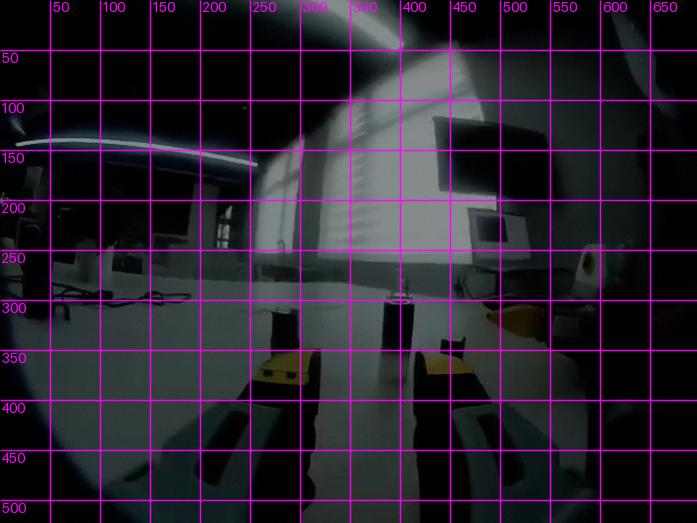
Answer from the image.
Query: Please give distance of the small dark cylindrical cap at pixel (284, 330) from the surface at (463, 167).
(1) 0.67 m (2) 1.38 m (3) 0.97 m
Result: (3)
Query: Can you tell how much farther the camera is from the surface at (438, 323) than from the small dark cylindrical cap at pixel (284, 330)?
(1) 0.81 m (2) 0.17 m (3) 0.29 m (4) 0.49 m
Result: (3)
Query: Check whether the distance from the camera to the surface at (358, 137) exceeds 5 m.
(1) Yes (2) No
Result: (2)
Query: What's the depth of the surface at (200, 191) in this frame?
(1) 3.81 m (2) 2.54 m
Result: (1)
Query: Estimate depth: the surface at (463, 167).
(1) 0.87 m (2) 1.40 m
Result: (1)
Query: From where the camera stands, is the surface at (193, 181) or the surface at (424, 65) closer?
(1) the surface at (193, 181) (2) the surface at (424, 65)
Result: (2)
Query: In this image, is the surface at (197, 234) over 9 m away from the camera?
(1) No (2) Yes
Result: (1)
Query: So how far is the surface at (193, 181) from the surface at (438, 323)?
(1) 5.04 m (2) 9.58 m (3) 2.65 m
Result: (1)
